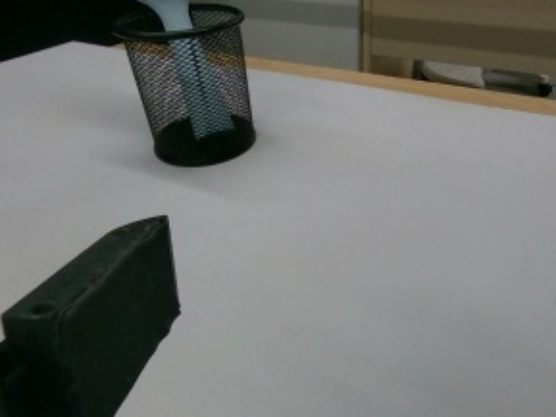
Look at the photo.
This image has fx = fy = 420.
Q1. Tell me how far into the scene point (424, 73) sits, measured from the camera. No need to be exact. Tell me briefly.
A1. I'd estimate 1.95 metres.

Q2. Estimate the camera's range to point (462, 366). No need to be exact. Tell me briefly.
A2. Depth: 0.17 metres.

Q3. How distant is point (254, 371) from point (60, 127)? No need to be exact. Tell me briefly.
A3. It's about 0.33 metres.

